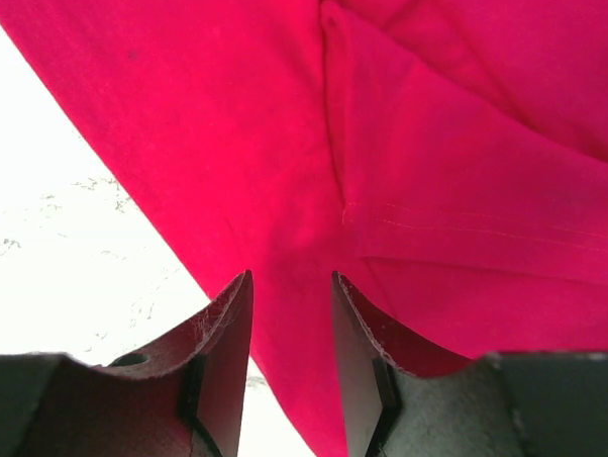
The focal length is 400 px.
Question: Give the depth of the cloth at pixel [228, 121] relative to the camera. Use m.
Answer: It's roughly 0.160 meters from the lens.

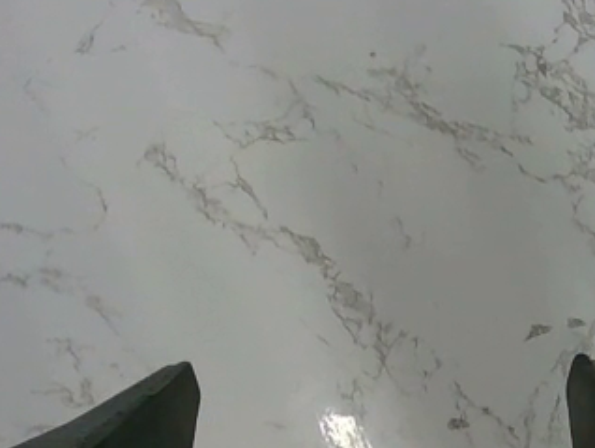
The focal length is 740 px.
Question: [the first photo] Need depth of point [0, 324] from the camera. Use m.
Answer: Around 0.205 meters.

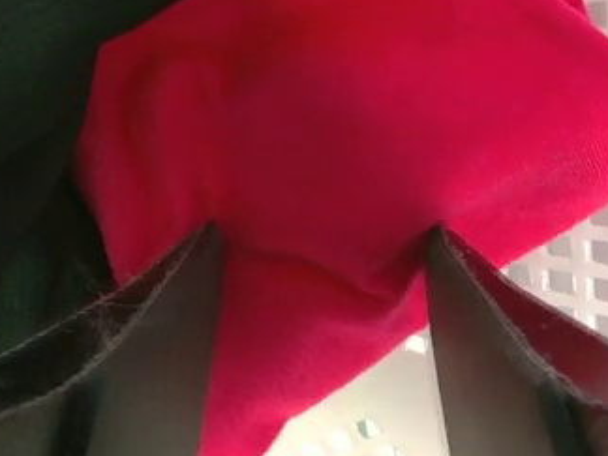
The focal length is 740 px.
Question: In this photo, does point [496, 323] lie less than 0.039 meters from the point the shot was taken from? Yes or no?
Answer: No.

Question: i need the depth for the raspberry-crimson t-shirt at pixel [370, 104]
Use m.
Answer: Estimated at 0.147 meters.

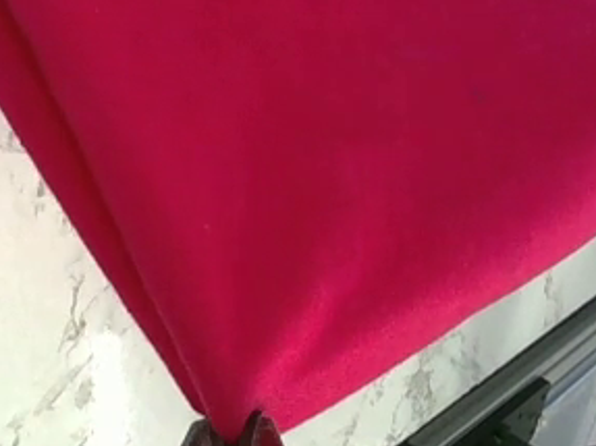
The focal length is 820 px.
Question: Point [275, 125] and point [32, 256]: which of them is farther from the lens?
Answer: Point [32, 256], by depth.

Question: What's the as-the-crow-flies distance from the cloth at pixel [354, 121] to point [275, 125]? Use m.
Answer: roughly 0.020 meters

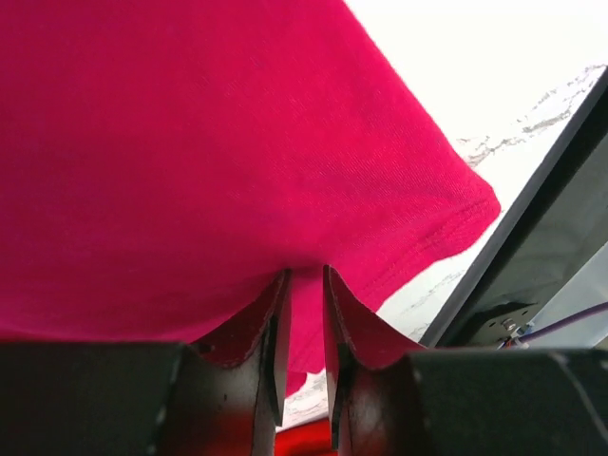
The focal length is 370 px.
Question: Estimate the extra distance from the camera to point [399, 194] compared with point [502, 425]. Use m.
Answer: Estimated 0.110 meters.

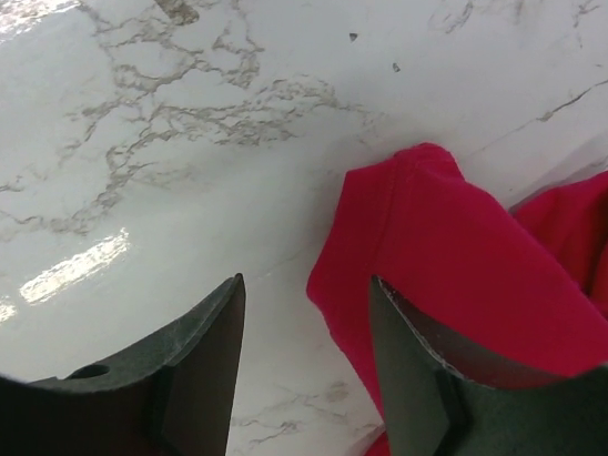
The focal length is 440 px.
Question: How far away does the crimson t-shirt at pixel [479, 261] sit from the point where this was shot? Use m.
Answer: Roughly 0.166 meters from the viewpoint.

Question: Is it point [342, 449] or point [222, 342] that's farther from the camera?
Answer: Farther: point [342, 449]

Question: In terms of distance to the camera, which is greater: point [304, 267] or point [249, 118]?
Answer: The more distant is point [304, 267].

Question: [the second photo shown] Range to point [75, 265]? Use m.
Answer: Estimated at 0.407 meters.

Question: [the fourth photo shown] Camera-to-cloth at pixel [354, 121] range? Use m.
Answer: The depth is 0.187 meters.

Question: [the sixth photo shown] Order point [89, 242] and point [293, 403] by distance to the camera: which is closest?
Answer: Point [89, 242] is nearer the lens.

